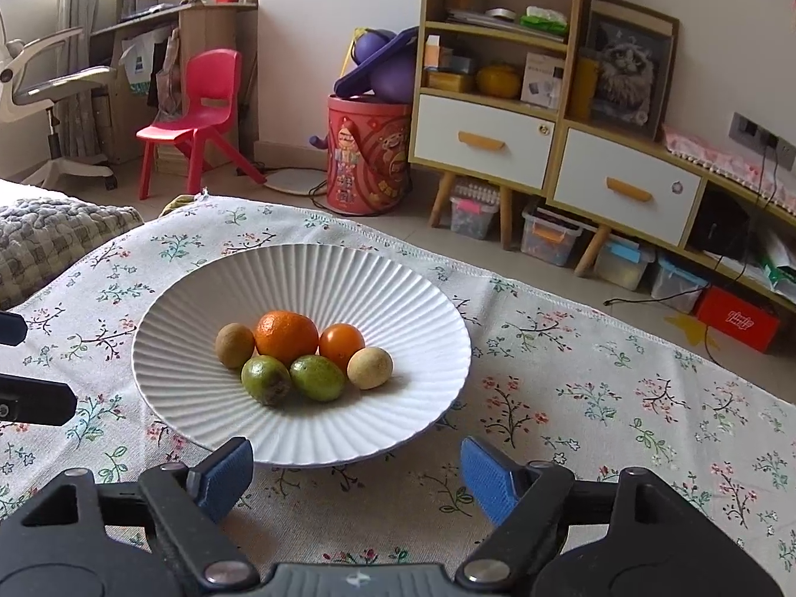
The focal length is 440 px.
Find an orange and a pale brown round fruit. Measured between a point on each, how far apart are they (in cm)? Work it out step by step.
Orange: pixel (286, 336), depth ≈ 26.3 cm
Pale brown round fruit: pixel (234, 346), depth ≈ 26.6 cm
Gap across the image ≈ 3.4 cm
Depth gap = 26.6 - 26.3 = 0.3 cm
Distance = √(gap across the image² + depth gap²) = √(3.4² + 0.3²) = 3.4 cm
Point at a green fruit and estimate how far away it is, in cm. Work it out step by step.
Location: (319, 378)
Opposite edges: (298, 358), (337, 397)
Size in the image = √((337 - 298)² + (397 - 358)²) = 55 px
Actual size ≈ 3.2 cm
Distance from the camera = focal length · actual size / size in the image = 440 · 3.2 / 55 = 25.6 cm
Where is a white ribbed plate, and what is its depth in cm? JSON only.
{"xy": [400, 312], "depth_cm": 30.8}
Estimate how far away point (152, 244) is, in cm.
40.0
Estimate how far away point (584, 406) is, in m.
0.283
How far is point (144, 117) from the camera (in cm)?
165.8
